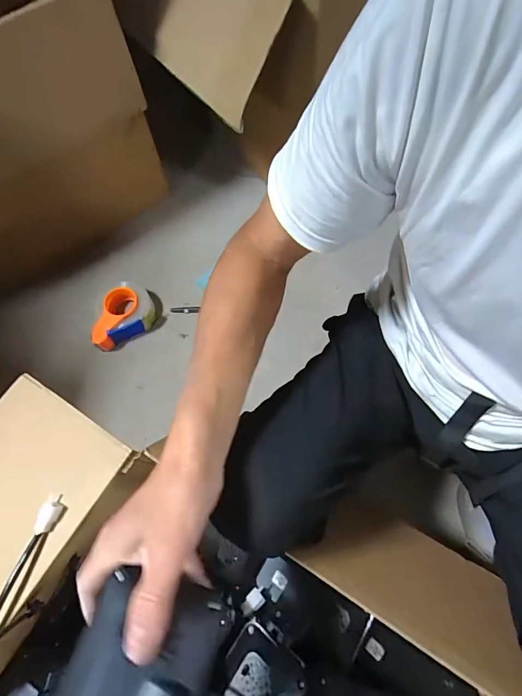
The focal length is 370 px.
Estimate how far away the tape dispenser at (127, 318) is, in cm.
90.3
